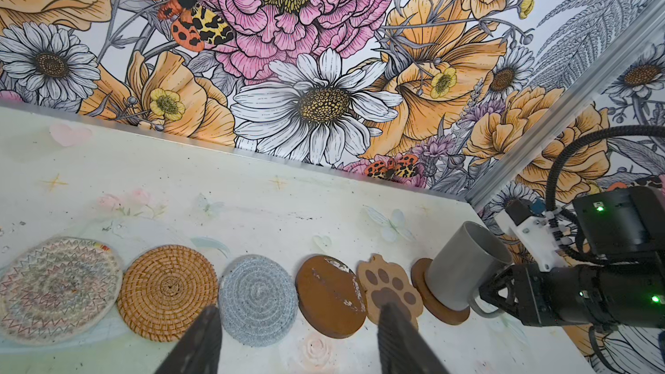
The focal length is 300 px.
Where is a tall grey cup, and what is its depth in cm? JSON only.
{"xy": [459, 268], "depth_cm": 46.5}
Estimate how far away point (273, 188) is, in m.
0.551
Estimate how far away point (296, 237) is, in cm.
49.1
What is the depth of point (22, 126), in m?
0.431
